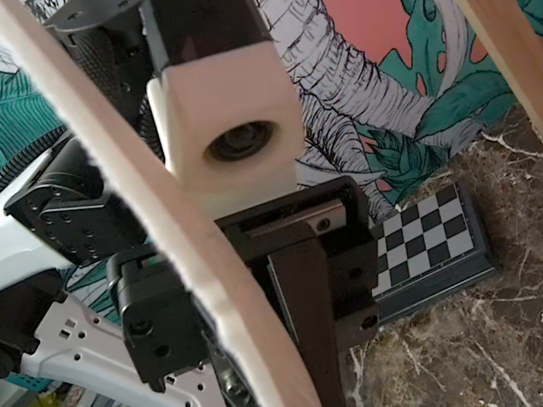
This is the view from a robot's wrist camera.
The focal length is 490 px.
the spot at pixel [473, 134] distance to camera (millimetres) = 772
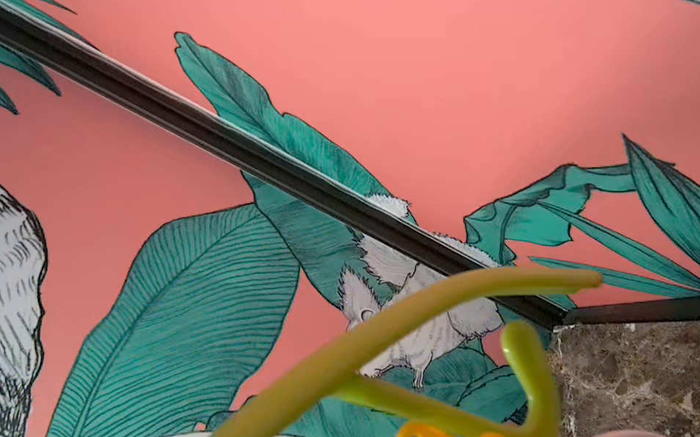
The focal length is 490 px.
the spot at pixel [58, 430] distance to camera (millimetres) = 579
